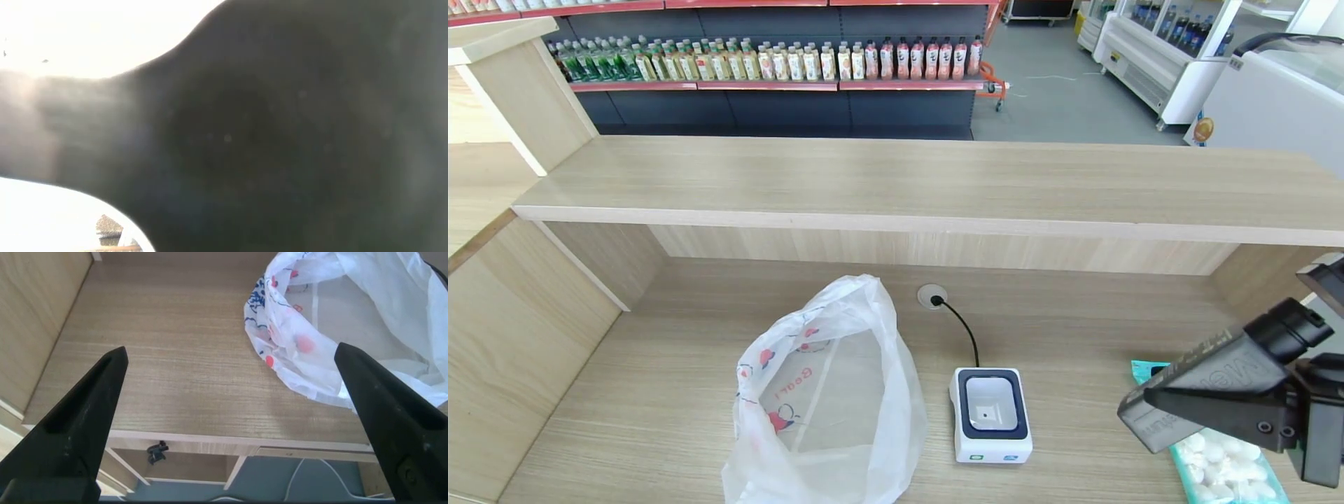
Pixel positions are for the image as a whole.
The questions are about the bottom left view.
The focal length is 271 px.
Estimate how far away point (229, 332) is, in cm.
40.1
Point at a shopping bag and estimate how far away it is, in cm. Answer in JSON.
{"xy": [352, 320], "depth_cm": 42.0}
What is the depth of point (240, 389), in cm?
35.0
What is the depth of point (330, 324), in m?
0.41
